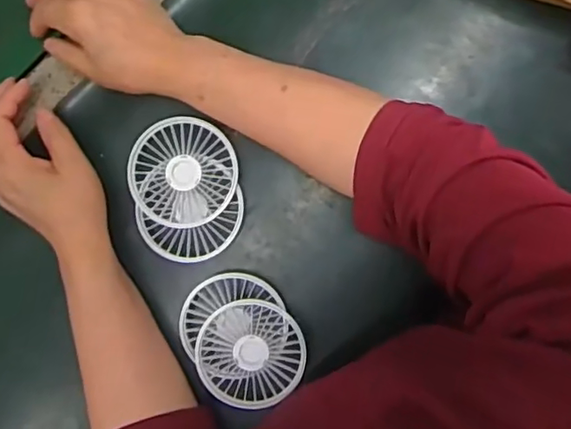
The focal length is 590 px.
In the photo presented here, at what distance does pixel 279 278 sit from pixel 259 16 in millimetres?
217

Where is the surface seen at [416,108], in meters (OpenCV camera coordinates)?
(0.092, -0.075, 0.414)

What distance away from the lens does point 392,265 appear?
48.2 centimetres

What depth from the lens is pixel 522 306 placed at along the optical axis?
0.910ft

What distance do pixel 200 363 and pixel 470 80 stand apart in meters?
0.323

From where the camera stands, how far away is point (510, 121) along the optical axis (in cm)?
48.5

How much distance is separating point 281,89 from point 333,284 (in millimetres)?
170

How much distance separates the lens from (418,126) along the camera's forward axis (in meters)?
0.405

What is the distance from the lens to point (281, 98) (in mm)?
439

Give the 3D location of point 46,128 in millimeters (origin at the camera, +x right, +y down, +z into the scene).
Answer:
(-189, -68, 463)

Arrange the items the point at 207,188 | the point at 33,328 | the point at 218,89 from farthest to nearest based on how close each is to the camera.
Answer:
the point at 33,328, the point at 207,188, the point at 218,89

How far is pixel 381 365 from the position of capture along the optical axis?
0.382m

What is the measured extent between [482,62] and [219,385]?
0.343 m

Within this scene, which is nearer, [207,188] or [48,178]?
[48,178]

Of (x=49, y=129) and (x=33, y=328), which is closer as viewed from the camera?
(x=49, y=129)

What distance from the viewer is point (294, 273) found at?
19.71 inches

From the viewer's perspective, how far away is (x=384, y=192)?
42.3 centimetres

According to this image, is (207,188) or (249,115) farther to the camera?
(207,188)

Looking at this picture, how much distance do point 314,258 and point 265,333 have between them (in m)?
0.074

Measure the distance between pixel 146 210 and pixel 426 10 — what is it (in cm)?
28.2

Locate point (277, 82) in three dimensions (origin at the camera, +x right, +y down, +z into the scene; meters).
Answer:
(-0.006, -0.099, 0.439)

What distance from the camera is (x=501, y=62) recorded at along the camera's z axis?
1.577 ft

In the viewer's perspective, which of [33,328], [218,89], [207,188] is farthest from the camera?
[33,328]
